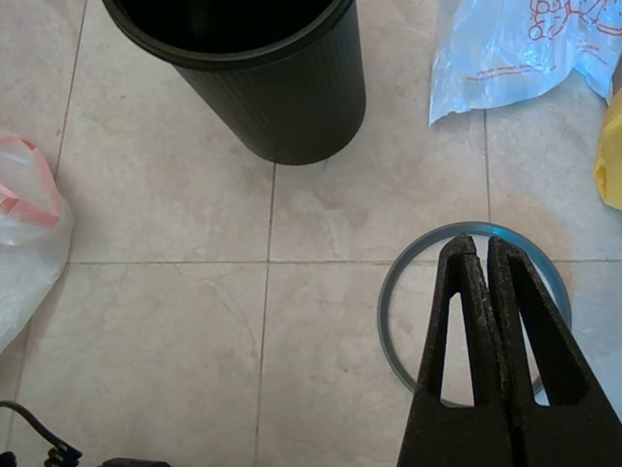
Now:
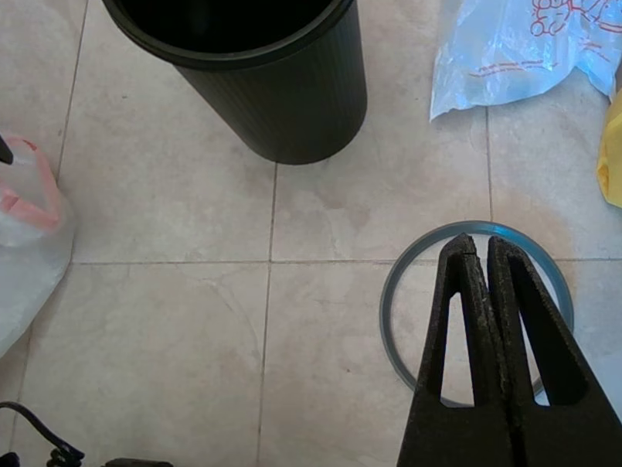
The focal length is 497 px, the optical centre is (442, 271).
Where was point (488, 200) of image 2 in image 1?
[486, 201]
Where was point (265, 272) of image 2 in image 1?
[263, 272]
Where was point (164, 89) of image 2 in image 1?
[163, 89]
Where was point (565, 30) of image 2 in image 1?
[563, 33]
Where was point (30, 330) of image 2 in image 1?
[27, 330]
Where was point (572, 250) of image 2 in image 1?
[569, 251]
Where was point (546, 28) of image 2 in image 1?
[544, 32]
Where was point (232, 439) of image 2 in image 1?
[229, 439]
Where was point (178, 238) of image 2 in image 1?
[176, 238]
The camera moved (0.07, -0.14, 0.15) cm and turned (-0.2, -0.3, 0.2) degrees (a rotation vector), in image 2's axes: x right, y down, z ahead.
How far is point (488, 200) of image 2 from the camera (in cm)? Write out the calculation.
Same point in image 1: (486, 201)
Lens distortion: small
With the camera's turn undone = (486, 201) rotated by (0.2, 0.3, -0.2) degrees = (488, 199)
Parallax in y = 199 - 200 = -1 px, too small to triangulate
Depth: about 70.2 cm
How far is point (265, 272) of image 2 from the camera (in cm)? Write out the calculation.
Same point in image 1: (263, 272)
Lens distortion: small
With the camera's turn undone = (263, 272) rotated by (0.2, 0.3, -0.2) degrees = (266, 271)
Parallax in x = 266 - 265 = 1 px, too small to triangulate
Depth: about 67.1 cm
